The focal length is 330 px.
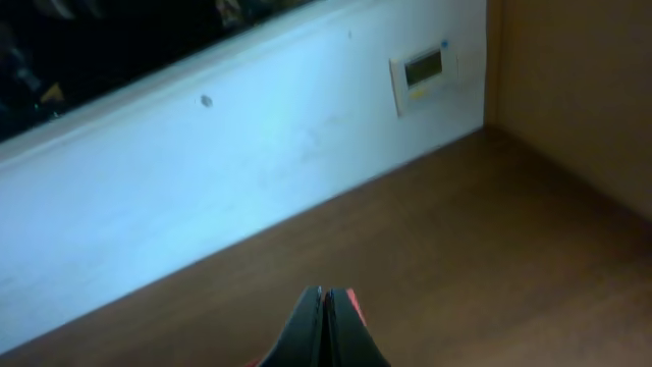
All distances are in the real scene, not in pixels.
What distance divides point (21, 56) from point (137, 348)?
56.0 cm

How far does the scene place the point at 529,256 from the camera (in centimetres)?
54.1

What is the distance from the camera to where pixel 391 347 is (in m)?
0.508

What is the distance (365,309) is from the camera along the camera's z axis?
1.847 feet

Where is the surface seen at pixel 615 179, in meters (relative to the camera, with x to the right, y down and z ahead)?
(0.497, -0.004, 0.556)

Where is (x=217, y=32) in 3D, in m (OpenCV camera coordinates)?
(-0.184, -0.262, 0.573)

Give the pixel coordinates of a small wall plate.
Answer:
(423,69)

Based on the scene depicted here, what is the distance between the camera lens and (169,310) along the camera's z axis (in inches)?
27.00

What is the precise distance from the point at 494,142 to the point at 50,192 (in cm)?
89.4

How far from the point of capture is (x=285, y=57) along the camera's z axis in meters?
0.576

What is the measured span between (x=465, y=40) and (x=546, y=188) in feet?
1.087

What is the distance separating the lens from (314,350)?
6.0 centimetres

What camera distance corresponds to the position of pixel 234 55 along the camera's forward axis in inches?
21.59

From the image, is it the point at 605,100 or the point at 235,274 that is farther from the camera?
the point at 235,274

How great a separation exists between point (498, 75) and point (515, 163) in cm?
19.6

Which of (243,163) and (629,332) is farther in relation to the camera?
(243,163)

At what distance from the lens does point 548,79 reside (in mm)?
600
